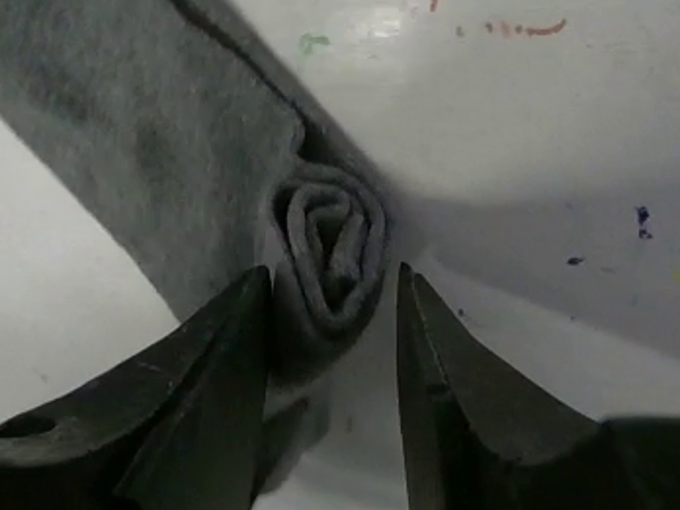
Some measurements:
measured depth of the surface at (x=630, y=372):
14.6 centimeters
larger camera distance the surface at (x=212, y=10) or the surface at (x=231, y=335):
The surface at (x=212, y=10)
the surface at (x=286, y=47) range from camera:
14.9 centimeters
